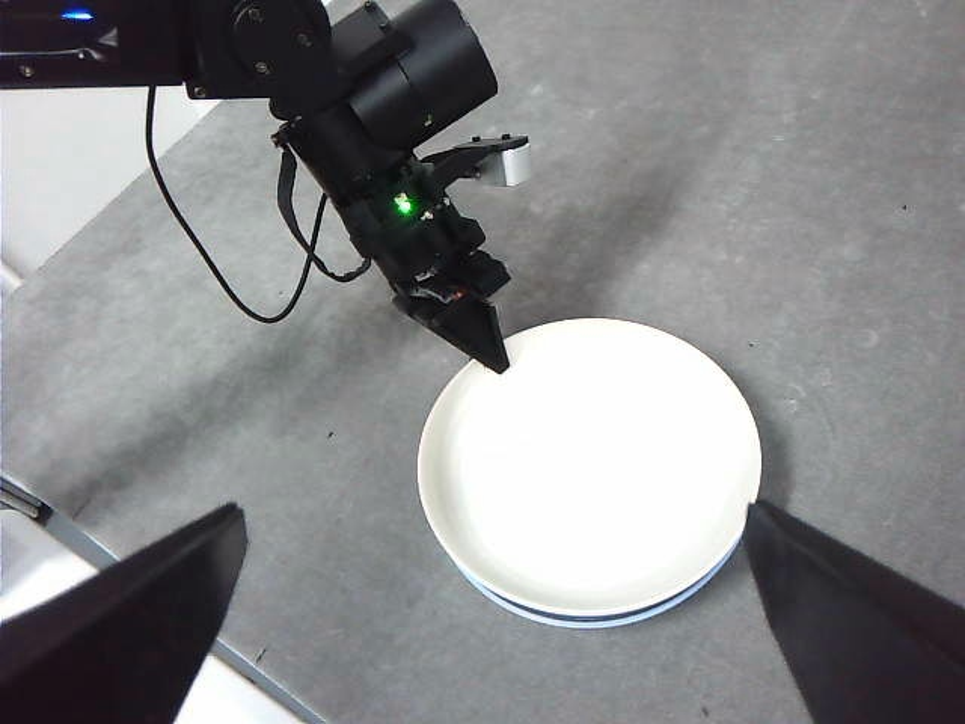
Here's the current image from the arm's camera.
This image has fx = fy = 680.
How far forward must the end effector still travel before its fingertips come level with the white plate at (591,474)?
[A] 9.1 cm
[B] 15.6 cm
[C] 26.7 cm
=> C
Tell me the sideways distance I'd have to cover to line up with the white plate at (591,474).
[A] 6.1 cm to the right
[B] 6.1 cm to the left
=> A
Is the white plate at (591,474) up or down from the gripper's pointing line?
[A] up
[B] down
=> B
